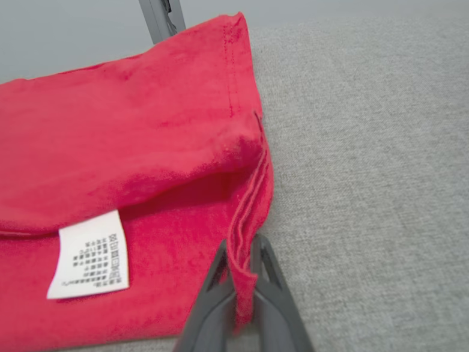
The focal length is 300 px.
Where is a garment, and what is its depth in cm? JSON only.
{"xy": [127, 135], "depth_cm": 15.6}
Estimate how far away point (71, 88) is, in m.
0.20
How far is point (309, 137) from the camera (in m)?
0.15
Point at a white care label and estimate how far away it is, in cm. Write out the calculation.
Location: (92, 268)
Edge pixels: (58, 259), (126, 249)
Span in the image = √((126 - 58)² + (259 - 249)²) = 69 px
Actual span ≈ 2.6 cm
Depth = focal length · actual span / span in the image = 300 · 2.6 / 69 = 11.3 cm
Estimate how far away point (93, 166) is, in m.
0.14
